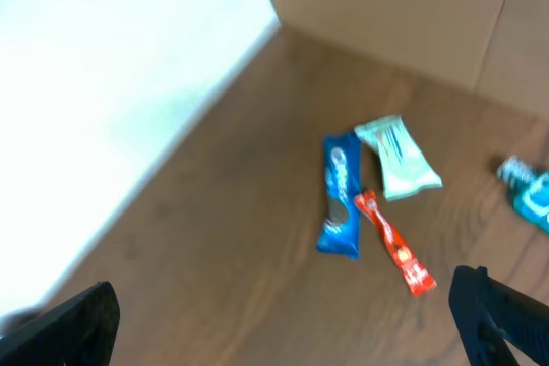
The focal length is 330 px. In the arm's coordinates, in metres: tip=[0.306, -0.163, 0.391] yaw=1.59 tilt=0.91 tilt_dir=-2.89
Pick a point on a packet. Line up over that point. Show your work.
Packet: pixel (410, 174)
Spot straight below the gripper: (362, 330)
Offset right in the image: about 0.093 m
Offset up in the image: about 0.211 m
Image right, in the arm's axes = (cos(yaw), sin(yaw)) = (cos(1.59), sin(1.59)) = (-0.019, 1.000)
Image up, in the arm's axes = (-sin(yaw), cos(yaw)) = (-1.000, -0.019)
Move = offset right * image right + offset up * image up = 0.093 * (-0.019, 1.000) + 0.211 * (-1.000, -0.019) = (-0.213, 0.089) m
New position = tip + move = (0.306, -0.163) + (-0.213, 0.089) = (0.093, -0.074) m
Distance to move = sqrt((-0.213)^2 + 0.089^2) = 0.231 m
Lined up already (within 0.02 m)? 0.231 >= 0.02, so no
